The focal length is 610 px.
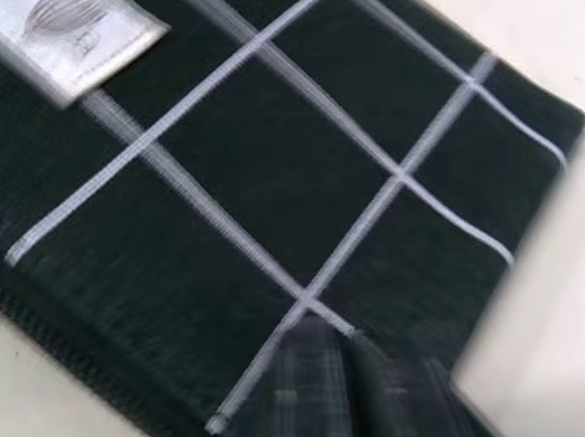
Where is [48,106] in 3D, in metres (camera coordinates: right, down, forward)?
(-0.043, -0.020, 0.110)

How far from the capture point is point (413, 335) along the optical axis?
0.114 metres

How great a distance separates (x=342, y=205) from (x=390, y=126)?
0.028 metres

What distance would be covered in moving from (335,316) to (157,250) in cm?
3.3

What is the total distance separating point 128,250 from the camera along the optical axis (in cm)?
10.0

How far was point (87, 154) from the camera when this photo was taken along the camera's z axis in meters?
0.108

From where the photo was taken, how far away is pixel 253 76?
13.2cm

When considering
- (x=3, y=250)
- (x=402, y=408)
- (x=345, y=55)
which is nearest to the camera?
(x=402, y=408)

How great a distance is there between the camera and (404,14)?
0.530 ft

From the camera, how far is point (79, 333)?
92 mm

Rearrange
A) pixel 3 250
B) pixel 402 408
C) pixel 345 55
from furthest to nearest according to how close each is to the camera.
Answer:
pixel 345 55 > pixel 3 250 > pixel 402 408

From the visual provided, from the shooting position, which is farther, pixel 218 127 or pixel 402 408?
pixel 218 127

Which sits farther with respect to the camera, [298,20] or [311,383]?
[298,20]

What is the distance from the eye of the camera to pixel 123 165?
10.9 cm

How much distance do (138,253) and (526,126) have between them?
0.107 m

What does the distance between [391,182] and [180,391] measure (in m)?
0.065

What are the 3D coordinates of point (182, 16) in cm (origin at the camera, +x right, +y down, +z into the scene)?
(-2.3, -4.2, 13.3)

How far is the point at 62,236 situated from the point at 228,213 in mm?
29

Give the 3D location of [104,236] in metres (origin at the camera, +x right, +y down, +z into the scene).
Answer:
(-0.031, 0.003, 0.101)

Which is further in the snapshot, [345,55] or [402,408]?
[345,55]

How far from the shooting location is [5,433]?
0.326 ft

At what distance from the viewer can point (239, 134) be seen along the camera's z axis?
4.82 inches

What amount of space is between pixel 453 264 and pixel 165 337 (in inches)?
2.48
